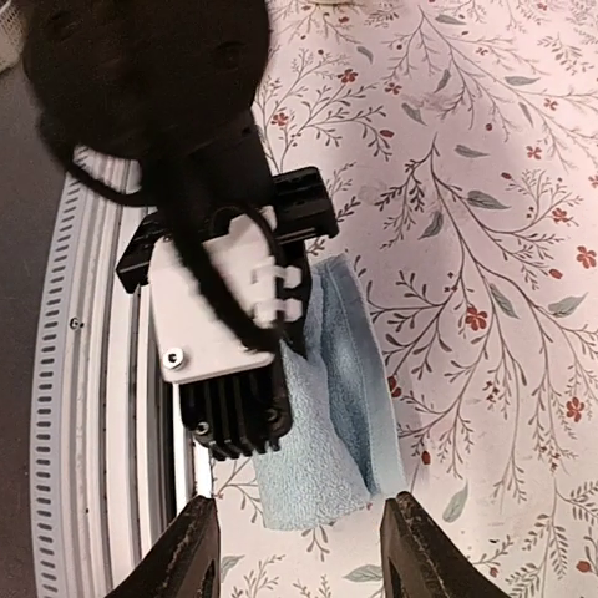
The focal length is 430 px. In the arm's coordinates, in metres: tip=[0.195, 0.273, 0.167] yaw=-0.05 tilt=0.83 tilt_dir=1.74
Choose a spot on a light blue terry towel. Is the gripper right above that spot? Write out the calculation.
Light blue terry towel: at (338, 460)
Where the gripper would land: (355, 479)
Offset right in the picture ≈ -0.009 m
Offset up in the picture ≈ 0.012 m
Picture right, in the arm's axes = (cos(yaw), sin(yaw)) = (cos(-0.05), sin(-0.05)) = (0.999, -0.050)
Picture up, in the arm's axes = (-sin(yaw), cos(yaw)) = (0.050, 0.999)
Move = offset right × picture right + offset up × picture up = -0.009 × (0.999, -0.050) + 0.012 × (0.050, 0.999) = (-0.008, 0.012) m
Target = tip + move = (0.195, 0.273) + (-0.008, 0.012) = (0.187, 0.285) m
Distance to move = √((-0.008)² + 0.012²) = 0.014 m
Lined up (within 0.02 m)? 0.014 < 0.02, so yes
